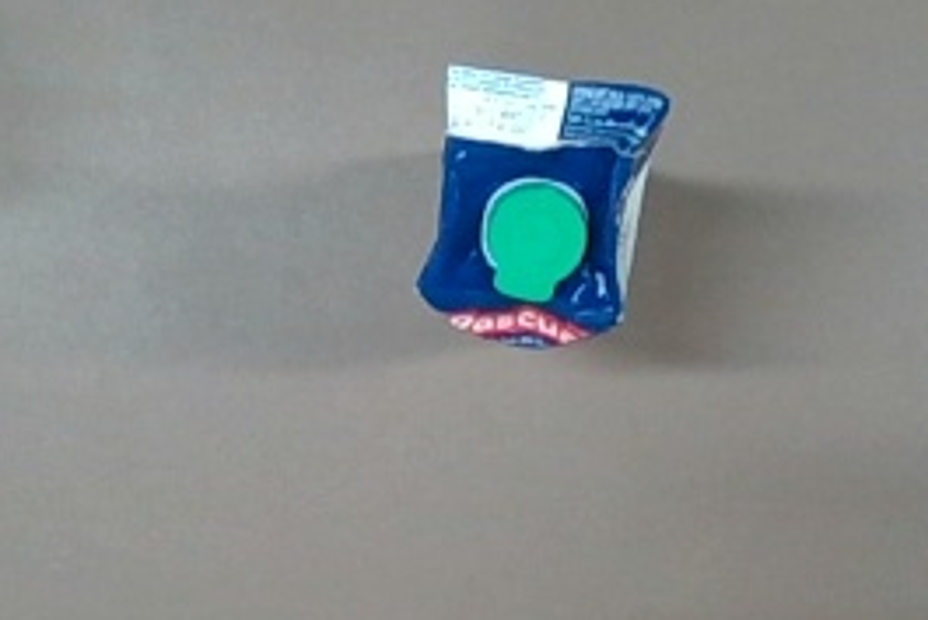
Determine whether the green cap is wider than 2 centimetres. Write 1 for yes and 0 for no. 1
